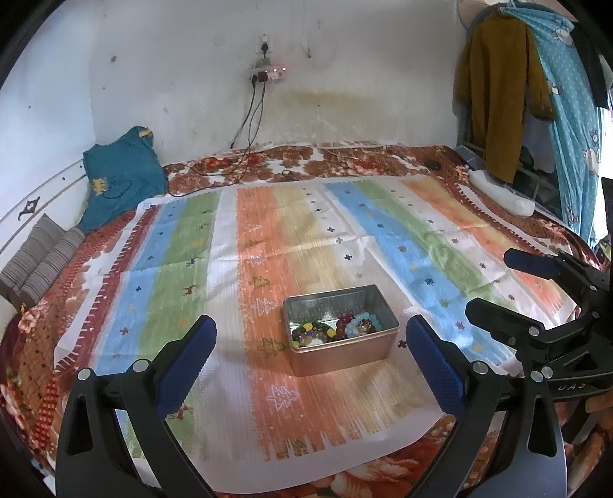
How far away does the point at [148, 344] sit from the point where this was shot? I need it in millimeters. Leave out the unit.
296
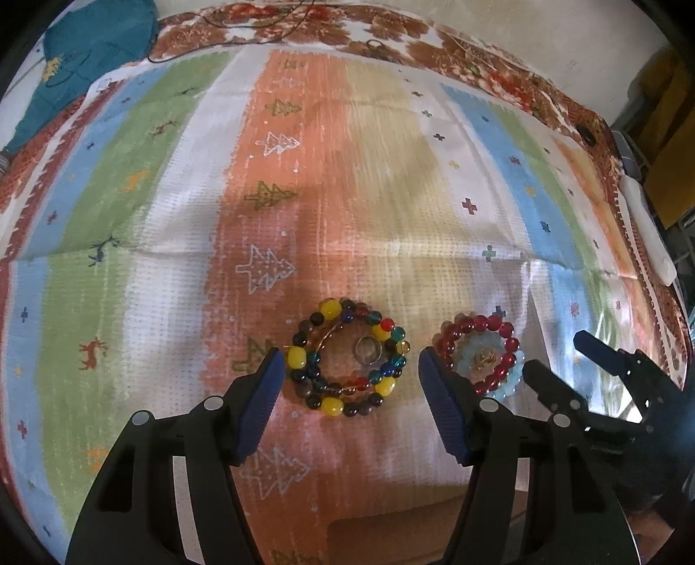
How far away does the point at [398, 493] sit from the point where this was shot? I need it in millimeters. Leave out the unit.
142
